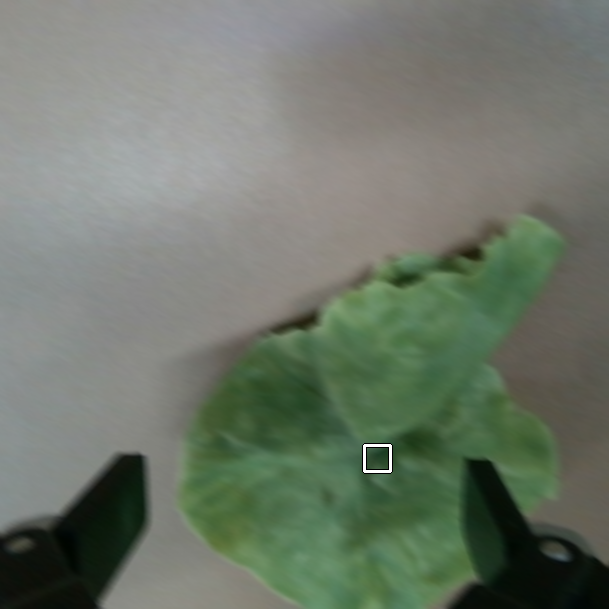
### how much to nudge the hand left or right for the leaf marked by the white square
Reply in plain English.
For the leaf marked by the white square: 2.2 cm right.

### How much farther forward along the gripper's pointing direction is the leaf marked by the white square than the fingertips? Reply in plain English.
Something like 0.5 cm.

